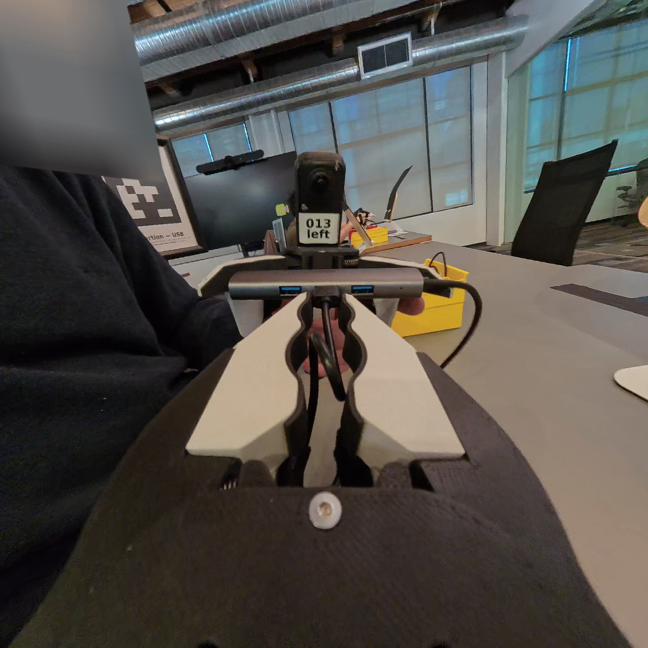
**Going by depth from the camera, is the spot at (56, 381) the nearer one relative to the plug at (326, 292)?
[1] Yes
[2] No**
2

**I'm trying to figure out if the spot at (404, 57) or the spot at (414, 432) is closer to the camera. Which?
[1] the spot at (414, 432)
[2] the spot at (404, 57)**
1

**How far away does the spot at (503, 297) sit from the point where this was shot?
[1] 0.38 m
[2] 0.61 m**
2

**Find the depth of the spot at (439, 162).
[1] 2.92 m
[2] 1.81 m
[3] 4.70 m**
3

**Could you tell me how far apart the plug at (326, 292) and the spot at (394, 89) really are?
[1] 5.74 m
[2] 22.88 m
[3] 11.46 m
[4] 2.88 m**
1

**quick check: the spot at (628, 243) or the spot at (394, 89) closer to cam?
[1] the spot at (628, 243)
[2] the spot at (394, 89)**
1

**distance from the spot at (404, 57) to the spot at (439, 162)?
[1] 1.64 m
[2] 1.01 m
[3] 0.62 m**
1

**What's the as-the-crow-flies distance from the spot at (503, 297) to the spot at (56, 381)?
[1] 0.38 m
[2] 0.73 m**
2

